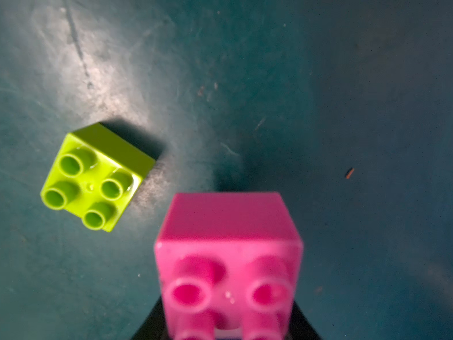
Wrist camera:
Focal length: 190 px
vertical TCP jog to the lime green brick near [99, 170] in wrist frame (cm; positive means up) = +5.2
the lime green brick near [99, 170] sideways correction (cm; positive means right) = -5.3
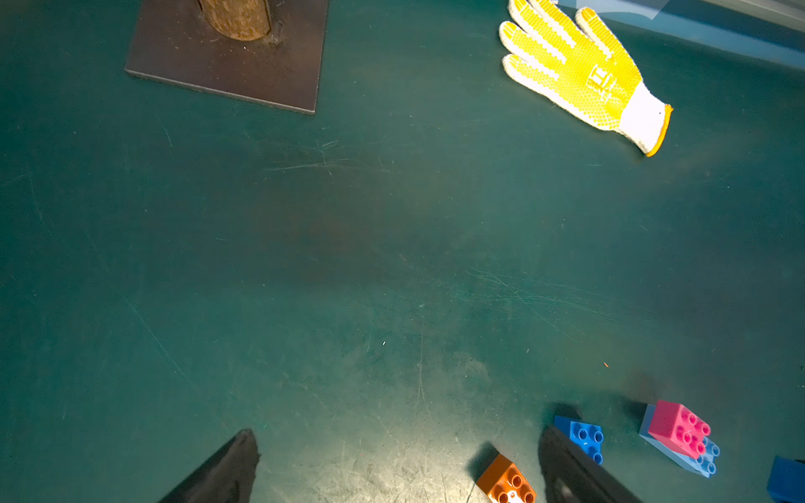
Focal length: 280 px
vertical TCP jog to the metal base plate near [266, 70] in wrist frame (cm; use signs: + is up) = +12.0
the metal base plate near [266, 70] sideways correction (cm; count right as positive) = -11.6
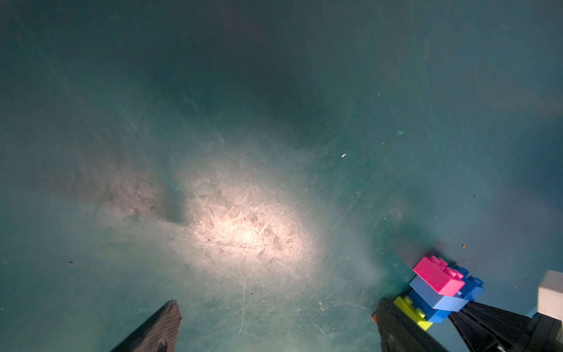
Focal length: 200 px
the pink lego brick near [440, 276] sideways correction (cm; positive means right) = +16.9
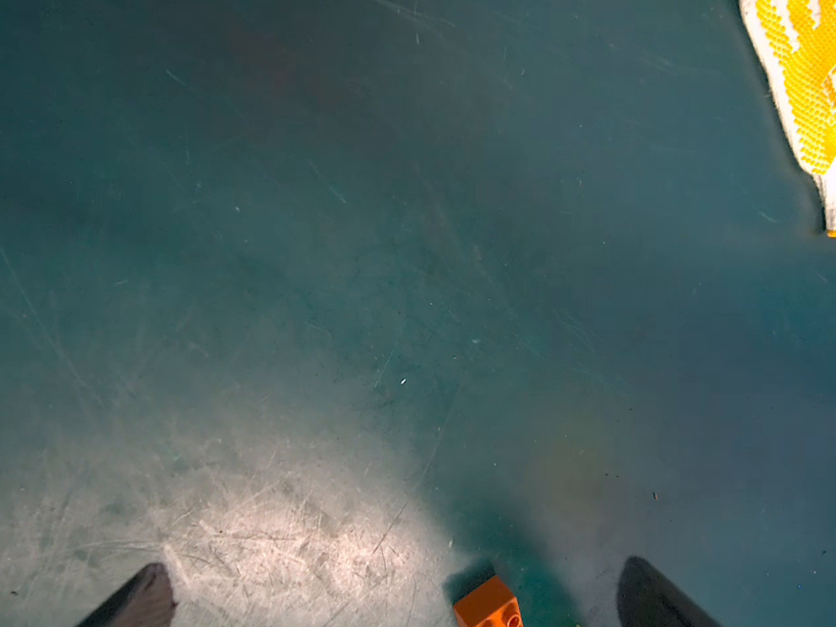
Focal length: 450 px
the orange brick near [488, 612] sideways correction (cm; use signs: + is right) = +5.1
